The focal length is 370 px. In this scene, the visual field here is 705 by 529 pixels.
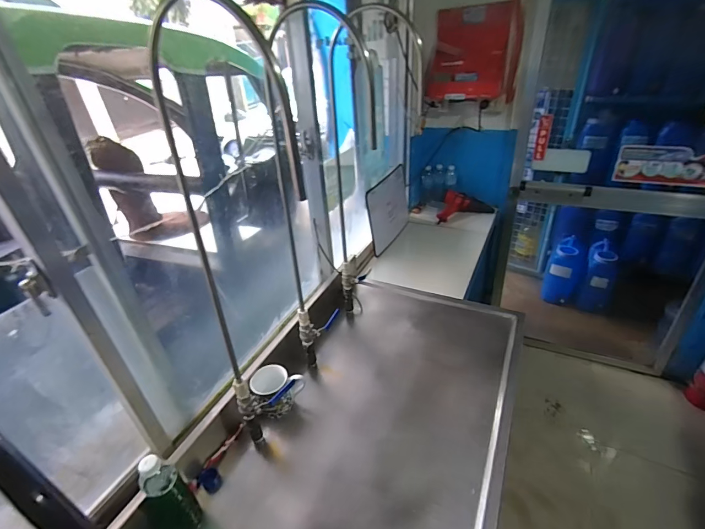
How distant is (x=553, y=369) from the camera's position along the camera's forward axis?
1873 millimetres

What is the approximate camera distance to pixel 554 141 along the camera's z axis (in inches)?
87.43

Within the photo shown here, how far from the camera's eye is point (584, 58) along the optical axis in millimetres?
1996

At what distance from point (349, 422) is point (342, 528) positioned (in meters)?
0.22

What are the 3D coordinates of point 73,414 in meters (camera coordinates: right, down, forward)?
(-0.501, 0.270, 0.664)

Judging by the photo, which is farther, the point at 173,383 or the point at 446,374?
the point at 446,374

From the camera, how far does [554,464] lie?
5.477ft

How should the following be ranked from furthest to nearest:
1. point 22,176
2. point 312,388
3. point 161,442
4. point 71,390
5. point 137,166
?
point 137,166 → point 312,388 → point 161,442 → point 71,390 → point 22,176

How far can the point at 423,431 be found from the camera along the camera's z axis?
863mm

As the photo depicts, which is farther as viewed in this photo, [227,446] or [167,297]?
[227,446]

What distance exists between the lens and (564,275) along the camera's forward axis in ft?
7.83

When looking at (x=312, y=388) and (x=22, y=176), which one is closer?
(x=22, y=176)

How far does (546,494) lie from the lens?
5.198 ft

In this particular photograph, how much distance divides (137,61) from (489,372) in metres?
2.41

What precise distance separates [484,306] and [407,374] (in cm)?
39.2

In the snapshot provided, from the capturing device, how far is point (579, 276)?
234.9cm

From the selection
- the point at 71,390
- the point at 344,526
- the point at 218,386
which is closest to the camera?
the point at 71,390

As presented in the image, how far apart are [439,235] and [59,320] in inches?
57.45

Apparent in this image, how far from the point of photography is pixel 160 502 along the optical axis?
69.2 centimetres

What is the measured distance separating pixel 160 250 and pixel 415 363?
1.86 meters

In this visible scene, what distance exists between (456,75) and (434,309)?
102.9 cm

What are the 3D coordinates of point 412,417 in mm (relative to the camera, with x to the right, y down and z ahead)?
(145, 370, 891)

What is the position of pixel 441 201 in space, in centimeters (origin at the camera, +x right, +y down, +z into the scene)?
(45.7, -32.4, 189.9)
